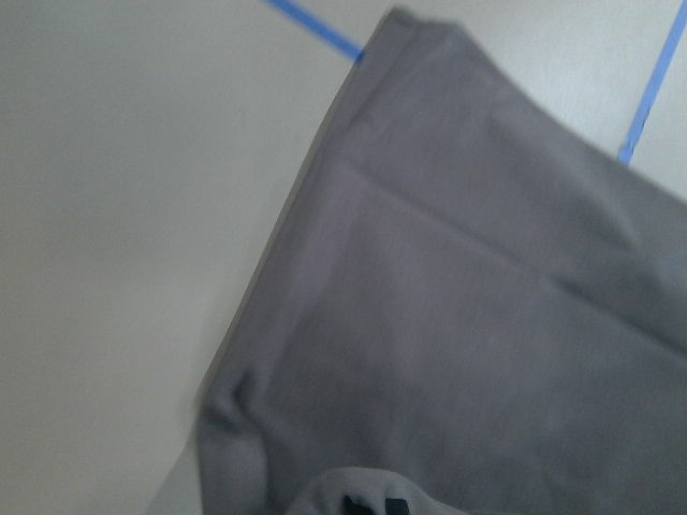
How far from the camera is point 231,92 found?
0.960 ft

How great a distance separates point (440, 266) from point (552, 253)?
74 millimetres

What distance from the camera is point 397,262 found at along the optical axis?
0.293 metres

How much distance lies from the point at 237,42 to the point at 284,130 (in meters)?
0.059

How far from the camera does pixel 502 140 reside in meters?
0.324

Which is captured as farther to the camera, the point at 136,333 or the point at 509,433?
the point at 509,433

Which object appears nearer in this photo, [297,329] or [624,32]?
[297,329]

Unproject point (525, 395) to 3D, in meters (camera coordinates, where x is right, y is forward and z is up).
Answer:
(0.109, 0.299, -0.081)

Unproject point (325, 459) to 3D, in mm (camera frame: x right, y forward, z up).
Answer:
(-10, 274, -109)

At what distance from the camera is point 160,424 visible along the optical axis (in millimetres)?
270

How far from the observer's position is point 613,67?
35.3 cm

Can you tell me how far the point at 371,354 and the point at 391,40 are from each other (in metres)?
0.195

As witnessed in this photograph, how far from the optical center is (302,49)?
0.304 m

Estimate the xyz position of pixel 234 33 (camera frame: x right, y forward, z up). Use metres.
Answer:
(-0.065, 0.296, 0.135)

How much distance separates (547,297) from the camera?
0.309 meters

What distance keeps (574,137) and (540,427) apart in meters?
0.192

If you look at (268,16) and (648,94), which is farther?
(648,94)

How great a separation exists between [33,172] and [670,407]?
1.317 feet

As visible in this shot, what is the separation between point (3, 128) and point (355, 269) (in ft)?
0.671

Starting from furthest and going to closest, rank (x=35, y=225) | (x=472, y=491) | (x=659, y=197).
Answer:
(x=659, y=197)
(x=472, y=491)
(x=35, y=225)

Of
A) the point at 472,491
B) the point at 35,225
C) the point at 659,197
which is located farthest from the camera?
the point at 659,197

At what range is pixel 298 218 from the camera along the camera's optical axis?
0.295m

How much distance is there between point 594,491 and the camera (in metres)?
0.301
